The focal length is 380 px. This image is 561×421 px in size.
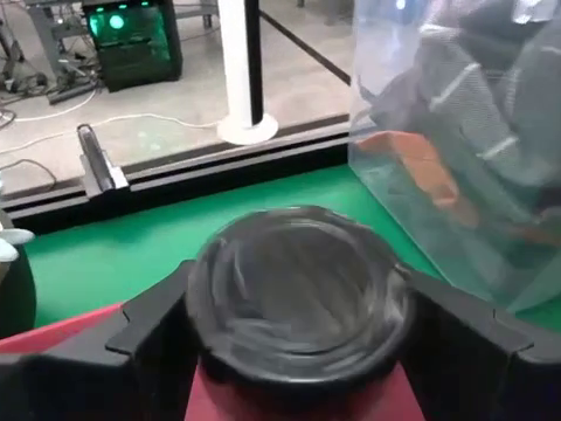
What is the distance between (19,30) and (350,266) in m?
3.44

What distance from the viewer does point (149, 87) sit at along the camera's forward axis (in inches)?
93.39

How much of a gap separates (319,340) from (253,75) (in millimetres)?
1717

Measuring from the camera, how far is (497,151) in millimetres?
147

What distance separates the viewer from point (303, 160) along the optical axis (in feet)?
0.88

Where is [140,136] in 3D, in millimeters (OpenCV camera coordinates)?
(-761, -403, 2015)

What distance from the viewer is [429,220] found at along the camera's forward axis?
20.3 cm

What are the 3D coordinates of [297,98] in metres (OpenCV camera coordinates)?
(0.093, -0.640, 2.188)

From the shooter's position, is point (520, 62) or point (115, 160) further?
point (115, 160)

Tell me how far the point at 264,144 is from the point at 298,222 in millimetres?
193

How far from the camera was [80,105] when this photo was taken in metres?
2.24

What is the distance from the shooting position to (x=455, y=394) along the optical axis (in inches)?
2.90

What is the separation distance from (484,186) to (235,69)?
5.309ft

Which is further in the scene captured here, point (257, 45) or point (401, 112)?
point (257, 45)

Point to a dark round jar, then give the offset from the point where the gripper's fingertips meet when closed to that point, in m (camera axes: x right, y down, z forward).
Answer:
[296, 291], offset (0.000, -0.004, -0.034)

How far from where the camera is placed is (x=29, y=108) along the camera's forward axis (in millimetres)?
2252

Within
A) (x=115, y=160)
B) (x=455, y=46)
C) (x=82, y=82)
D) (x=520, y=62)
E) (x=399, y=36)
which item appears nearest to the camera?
(x=520, y=62)

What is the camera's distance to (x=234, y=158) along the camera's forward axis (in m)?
0.26
